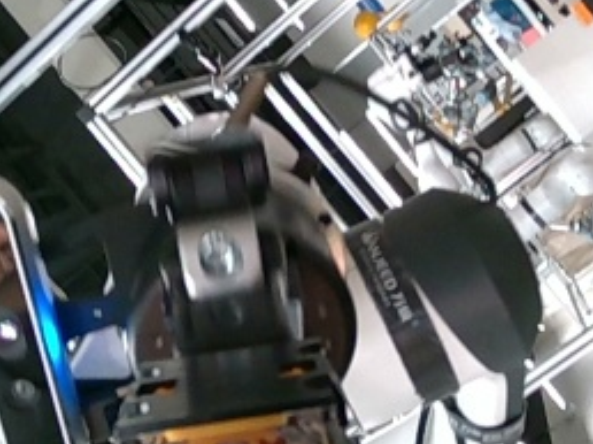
whats closer to the camera the spot at column 139, row 387 or the spot at column 509, row 417
The spot at column 139, row 387 is closest.
What is the distance between the spot at column 139, row 387 and the spot at column 253, row 392, measured point to point?
0.8 inches
Compute the depth difference, the spot at column 270, row 251 minus the spot at column 339, row 403.
By about 1.1 inches.
Which is the more distant of the spot at column 267, row 392 and the spot at column 12, row 297?
My answer is the spot at column 12, row 297.
Let me know the depth of the spot at column 253, row 392.
6.2 inches or so.
Straight-line distance, the spot at column 267, row 392 to the spot at column 270, row 251?
Best guess: 1.5 inches.
